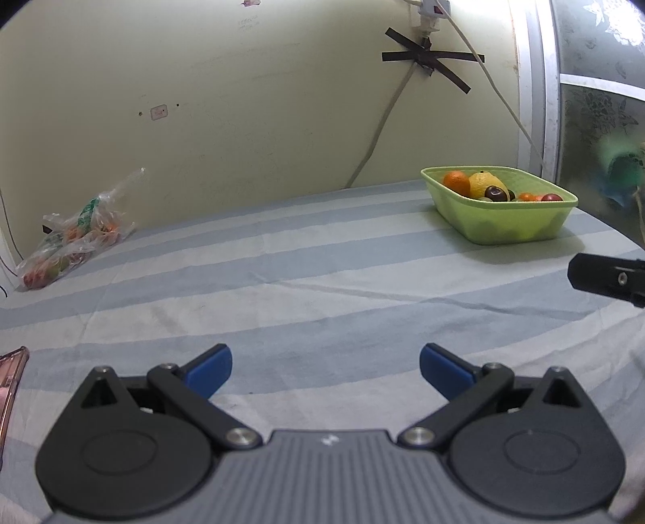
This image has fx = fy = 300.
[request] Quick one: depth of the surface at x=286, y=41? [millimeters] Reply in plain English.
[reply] The distance between the lens and the surface at x=286, y=41 is 401 millimetres.
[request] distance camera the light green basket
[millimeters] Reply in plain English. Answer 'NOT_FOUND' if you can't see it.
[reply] From the viewpoint of this photo, the light green basket is 267 millimetres away.
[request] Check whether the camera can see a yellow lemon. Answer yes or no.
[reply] Yes
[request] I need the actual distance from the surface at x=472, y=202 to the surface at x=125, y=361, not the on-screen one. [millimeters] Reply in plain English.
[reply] Taking depth into account, the surface at x=472, y=202 and the surface at x=125, y=361 are 343 millimetres apart.
